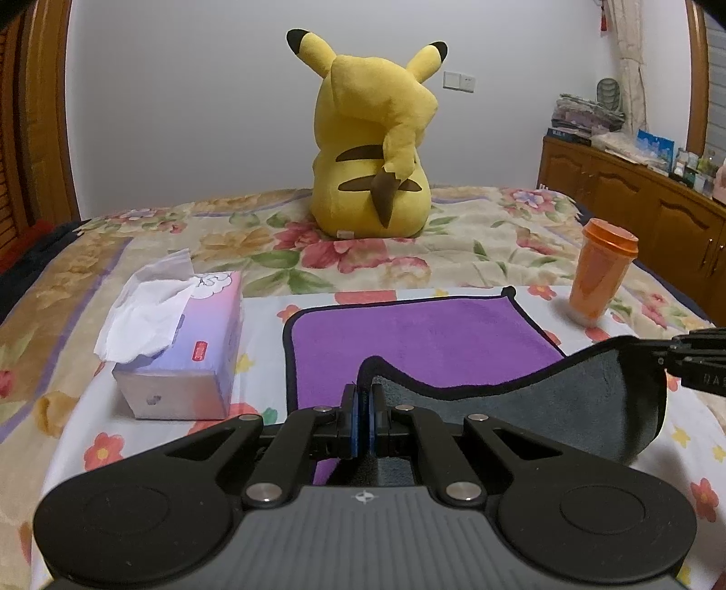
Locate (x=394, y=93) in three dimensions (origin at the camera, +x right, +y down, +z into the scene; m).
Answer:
(0.046, -0.375, 0.485)

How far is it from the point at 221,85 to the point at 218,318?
1.471 metres

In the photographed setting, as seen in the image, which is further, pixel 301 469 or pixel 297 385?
pixel 297 385

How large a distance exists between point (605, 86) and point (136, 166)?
2.717 metres

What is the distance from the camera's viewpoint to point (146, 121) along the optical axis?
115.0 cm

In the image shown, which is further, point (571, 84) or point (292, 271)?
point (571, 84)

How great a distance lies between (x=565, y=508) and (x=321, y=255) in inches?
21.12

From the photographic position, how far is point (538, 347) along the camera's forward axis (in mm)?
354

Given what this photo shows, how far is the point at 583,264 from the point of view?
383 mm

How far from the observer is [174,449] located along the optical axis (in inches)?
2.79

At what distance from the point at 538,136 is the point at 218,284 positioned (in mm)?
2013

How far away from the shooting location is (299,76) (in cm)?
123.5

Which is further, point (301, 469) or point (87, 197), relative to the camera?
point (87, 197)

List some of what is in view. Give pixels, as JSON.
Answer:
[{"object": "grey underside", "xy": [522, 415]}]

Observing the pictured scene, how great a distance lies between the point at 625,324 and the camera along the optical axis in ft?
1.365

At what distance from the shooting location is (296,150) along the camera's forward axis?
56.46 inches

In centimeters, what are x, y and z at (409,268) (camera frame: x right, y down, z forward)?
(7.0, -7.6, 55.4)

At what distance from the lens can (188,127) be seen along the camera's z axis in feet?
4.054
